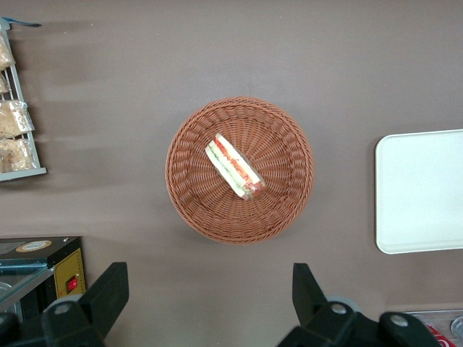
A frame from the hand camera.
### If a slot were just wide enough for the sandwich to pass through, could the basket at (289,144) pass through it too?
no

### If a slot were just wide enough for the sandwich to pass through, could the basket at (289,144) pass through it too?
no

